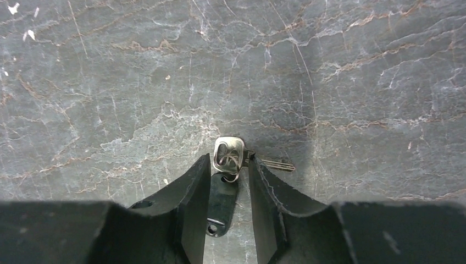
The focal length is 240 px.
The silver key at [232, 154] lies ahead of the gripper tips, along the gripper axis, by 0.5cm.
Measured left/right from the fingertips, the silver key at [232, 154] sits 0.2cm right.
